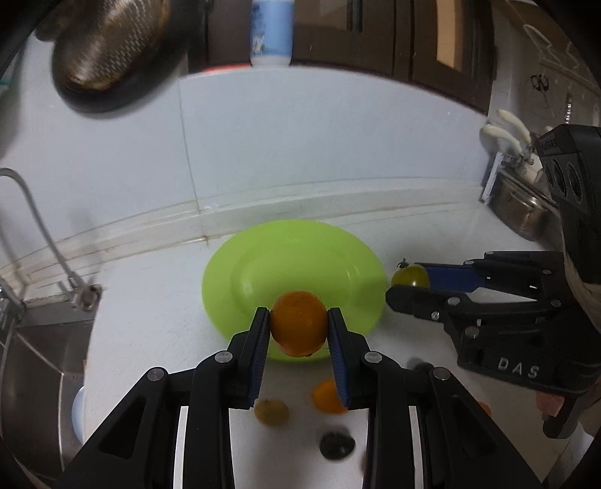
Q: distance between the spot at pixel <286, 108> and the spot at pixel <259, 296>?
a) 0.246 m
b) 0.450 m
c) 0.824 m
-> a)
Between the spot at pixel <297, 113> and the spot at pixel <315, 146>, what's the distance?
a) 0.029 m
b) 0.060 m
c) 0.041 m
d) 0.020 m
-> b)
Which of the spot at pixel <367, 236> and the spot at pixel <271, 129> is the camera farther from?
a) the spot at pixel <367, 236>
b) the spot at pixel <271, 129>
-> a)
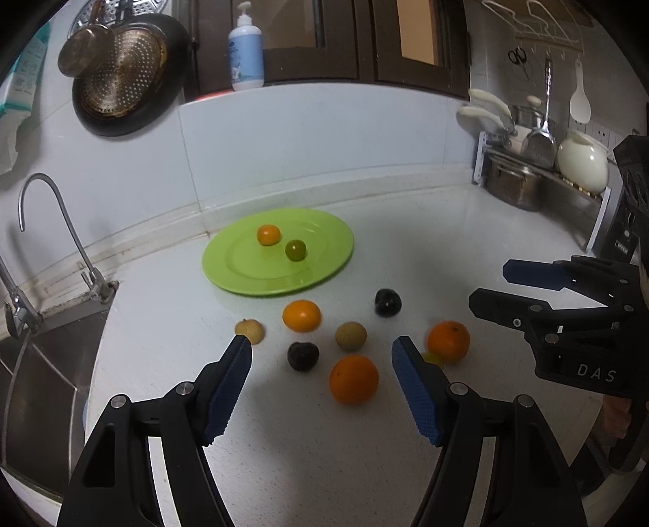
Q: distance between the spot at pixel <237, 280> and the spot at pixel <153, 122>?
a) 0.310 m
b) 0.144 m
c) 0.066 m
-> a)
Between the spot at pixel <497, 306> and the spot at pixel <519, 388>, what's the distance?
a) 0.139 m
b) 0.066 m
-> a)
